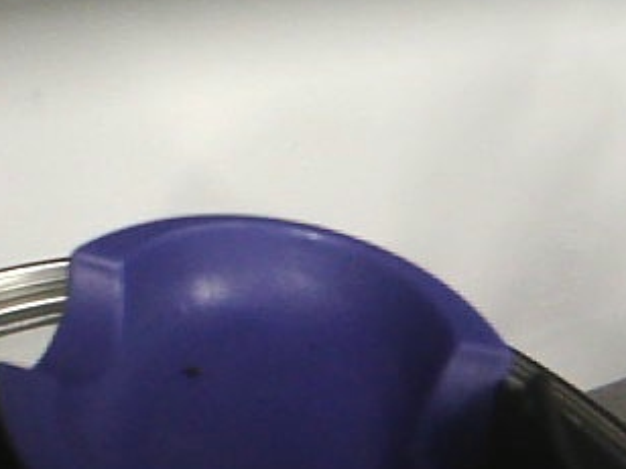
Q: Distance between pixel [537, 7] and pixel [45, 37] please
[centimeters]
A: 21.9 cm.
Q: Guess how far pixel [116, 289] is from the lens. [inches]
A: 4.7 in.
